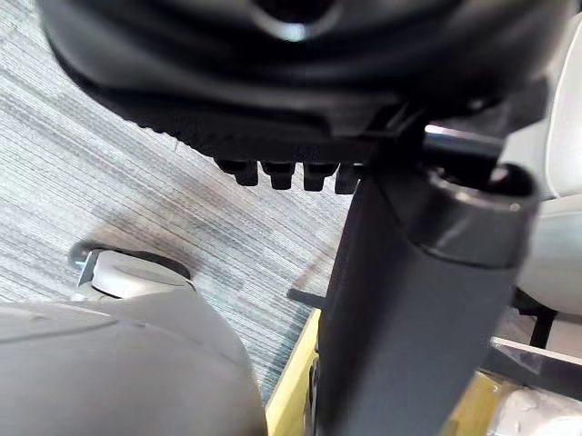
(1) Guess how far the surface at <438, 64> is from the lens. Roughly is fine.
Solution: It's about 4 cm away.
(2) Guess how far the surface at <55, 305> is from the lens. Roughly is fine.
Solution: It's about 11 cm away.
(3) Guess how far the surface at <215, 364> is from the lens. Roughly is fine.
Solution: It's about 9 cm away.
